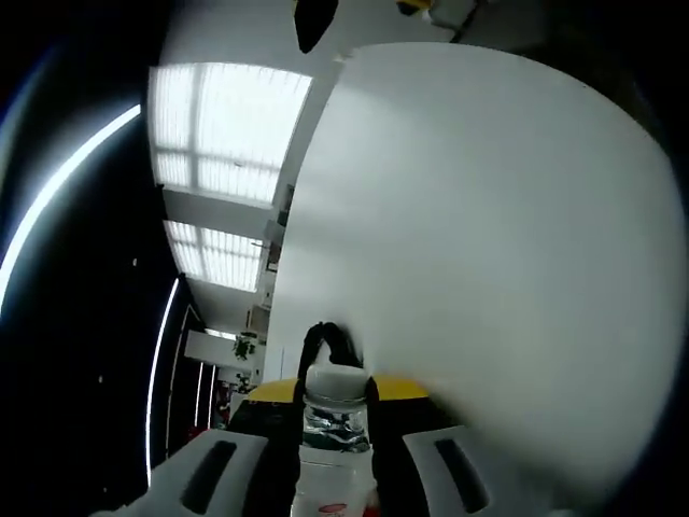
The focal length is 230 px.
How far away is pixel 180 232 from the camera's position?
303.8 centimetres

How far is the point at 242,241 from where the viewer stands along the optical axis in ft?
10.873

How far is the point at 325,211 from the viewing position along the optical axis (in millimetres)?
393

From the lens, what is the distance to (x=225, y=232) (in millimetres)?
3051

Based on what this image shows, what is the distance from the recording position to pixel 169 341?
3824 mm

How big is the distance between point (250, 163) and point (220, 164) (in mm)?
375

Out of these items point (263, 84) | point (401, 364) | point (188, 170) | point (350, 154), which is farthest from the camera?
point (188, 170)

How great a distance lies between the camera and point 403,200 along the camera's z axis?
0.157 meters

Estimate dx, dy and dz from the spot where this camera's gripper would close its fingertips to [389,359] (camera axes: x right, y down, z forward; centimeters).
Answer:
(3.3, 0.3, 1.0)

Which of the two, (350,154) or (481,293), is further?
(350,154)

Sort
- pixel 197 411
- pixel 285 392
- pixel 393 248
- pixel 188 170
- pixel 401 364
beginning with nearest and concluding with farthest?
pixel 285 392 < pixel 401 364 < pixel 393 248 < pixel 188 170 < pixel 197 411

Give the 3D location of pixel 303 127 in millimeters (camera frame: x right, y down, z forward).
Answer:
(-348, -1367, 1798)

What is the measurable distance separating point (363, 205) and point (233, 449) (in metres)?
0.227

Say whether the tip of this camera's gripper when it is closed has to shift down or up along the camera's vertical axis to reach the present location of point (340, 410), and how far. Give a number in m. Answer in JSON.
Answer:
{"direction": "down", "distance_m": 0.025}

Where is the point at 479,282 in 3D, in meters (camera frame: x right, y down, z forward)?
(0.059, 0.004, 0.084)

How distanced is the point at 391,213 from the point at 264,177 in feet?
8.304

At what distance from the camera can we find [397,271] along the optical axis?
0.147 m

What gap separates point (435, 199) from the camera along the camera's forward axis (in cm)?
12.2

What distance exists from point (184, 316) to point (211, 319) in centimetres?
117.8

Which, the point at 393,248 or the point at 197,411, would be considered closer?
the point at 393,248

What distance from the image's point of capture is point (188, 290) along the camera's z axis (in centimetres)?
464.8

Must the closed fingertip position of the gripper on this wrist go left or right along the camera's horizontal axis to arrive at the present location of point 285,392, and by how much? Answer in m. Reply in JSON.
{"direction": "left", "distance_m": 0.022}

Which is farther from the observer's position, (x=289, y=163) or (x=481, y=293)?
(x=289, y=163)

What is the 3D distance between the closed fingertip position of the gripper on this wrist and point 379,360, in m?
0.035

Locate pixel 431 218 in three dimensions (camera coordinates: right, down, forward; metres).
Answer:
(0.053, -0.033, 0.123)

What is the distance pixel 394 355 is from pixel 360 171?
22.1 centimetres

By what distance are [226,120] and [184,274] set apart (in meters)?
3.705
